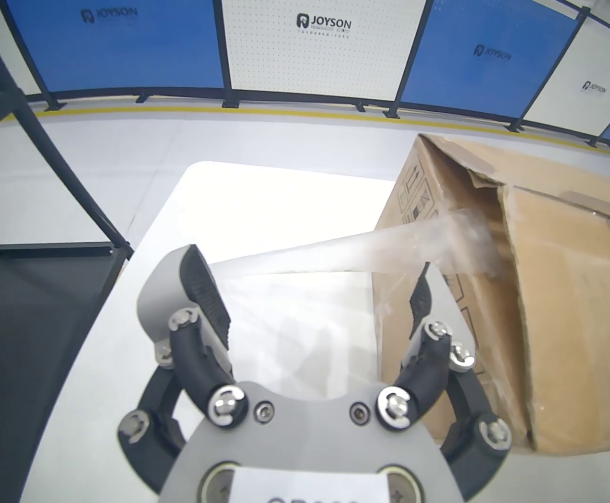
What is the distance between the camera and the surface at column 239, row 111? Maybe 190.0 cm.
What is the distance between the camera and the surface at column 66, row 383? Maybe 20.6 cm.
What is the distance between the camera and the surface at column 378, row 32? Maybe 164.0 cm.
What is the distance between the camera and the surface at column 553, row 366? Maybe 9.6 cm.
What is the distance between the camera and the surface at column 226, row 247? Maybe 31.8 cm.
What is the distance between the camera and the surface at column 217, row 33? Maybe 161.3 cm.
